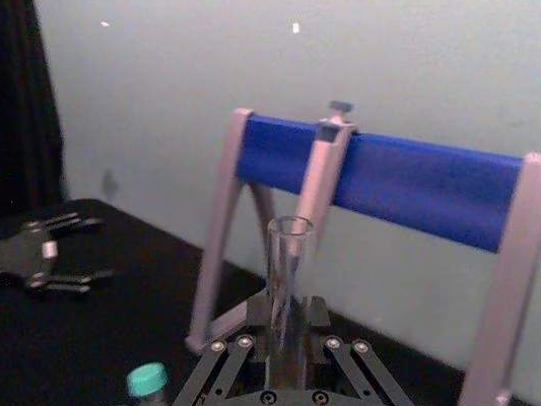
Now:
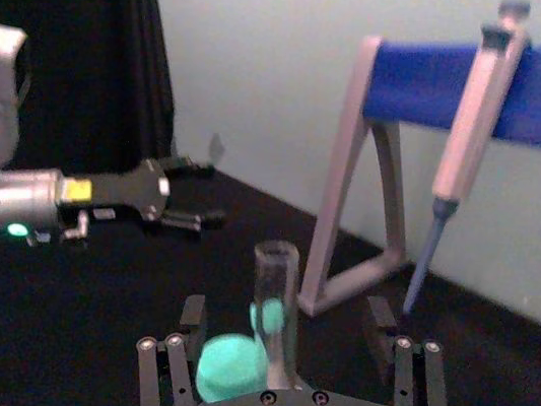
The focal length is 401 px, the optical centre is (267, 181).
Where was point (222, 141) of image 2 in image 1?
[116, 177]
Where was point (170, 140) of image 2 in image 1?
[59, 175]
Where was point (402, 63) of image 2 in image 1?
[266, 134]
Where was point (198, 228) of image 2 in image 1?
[86, 289]
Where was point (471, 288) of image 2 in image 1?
[339, 312]
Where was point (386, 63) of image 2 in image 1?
[253, 133]
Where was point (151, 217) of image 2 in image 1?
[36, 284]
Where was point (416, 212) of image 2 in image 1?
hidden
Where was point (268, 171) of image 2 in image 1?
[162, 208]
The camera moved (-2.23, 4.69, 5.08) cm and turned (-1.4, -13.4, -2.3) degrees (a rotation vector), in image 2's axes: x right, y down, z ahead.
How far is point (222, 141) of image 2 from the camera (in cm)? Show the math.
Match in image 1: (116, 177)
Lens distortion: small
Corrected for the turn = (116, 177) rotated by (1.4, 13.4, 2.3) degrees = (216, 164)
Shift in y = 164 - 141 = 23 px
Pixels from centre = 164 - 181 = -17 px
Depth = (focal length * move down - pixels from centre * move ahead) / shift = (401 * 4.69 - (-17) * 5.08) / 23 = (1880.69 - (-86.36)) / 23 = 1967.05 / 23 = 85.5 cm
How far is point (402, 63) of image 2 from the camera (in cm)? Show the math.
Match in image 1: (266, 134)
Lens distortion: small
Corrected for the turn = (266, 134) rotated by (1.4, 13.4, 2.3) degrees = (364, 124)
Shift in y = 124 - 63 = 61 px
Pixels from centre = 124 - 181 = -57 px
Depth = (focal length * move down - pixels from centre * move ahead) / shift = (401 * 4.69 - (-57) * 5.08) / 61 = (1880.69 - (-289.56)) / 61 = 2170.25 / 61 = 35.6 cm
